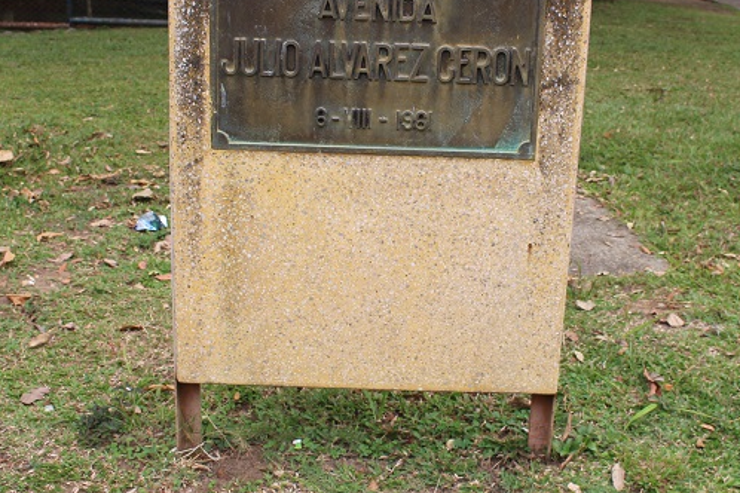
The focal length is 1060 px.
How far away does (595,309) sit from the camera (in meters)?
4.46

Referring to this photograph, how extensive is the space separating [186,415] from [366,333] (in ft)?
2.01

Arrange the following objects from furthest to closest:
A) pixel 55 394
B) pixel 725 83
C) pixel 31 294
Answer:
pixel 725 83 → pixel 31 294 → pixel 55 394

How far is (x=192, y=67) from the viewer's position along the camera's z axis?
2.84 meters

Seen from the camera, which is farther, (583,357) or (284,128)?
(583,357)

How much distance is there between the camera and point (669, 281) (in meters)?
4.72

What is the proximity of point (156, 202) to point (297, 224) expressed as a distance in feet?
10.2

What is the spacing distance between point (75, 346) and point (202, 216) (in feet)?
4.47

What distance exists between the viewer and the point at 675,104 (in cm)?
834

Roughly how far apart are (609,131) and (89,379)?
4515mm

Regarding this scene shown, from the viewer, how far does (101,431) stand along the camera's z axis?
11.2ft

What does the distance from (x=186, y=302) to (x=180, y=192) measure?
33cm

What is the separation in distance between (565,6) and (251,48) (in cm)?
84

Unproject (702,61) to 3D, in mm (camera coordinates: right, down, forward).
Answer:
(3518, -1959, 11026)

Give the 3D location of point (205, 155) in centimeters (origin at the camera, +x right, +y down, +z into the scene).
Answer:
(-45, -25, 292)

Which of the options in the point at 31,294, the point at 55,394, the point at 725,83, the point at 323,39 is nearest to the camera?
the point at 323,39

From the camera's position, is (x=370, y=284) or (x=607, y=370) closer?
(x=370, y=284)

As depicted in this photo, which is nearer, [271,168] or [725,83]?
[271,168]

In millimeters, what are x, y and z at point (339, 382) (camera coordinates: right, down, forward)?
(-88, 398, 3133)

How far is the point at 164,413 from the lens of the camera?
11.6 feet

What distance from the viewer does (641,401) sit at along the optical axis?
3650mm

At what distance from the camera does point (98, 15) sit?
15.0 metres

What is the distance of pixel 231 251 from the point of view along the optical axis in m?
3.01
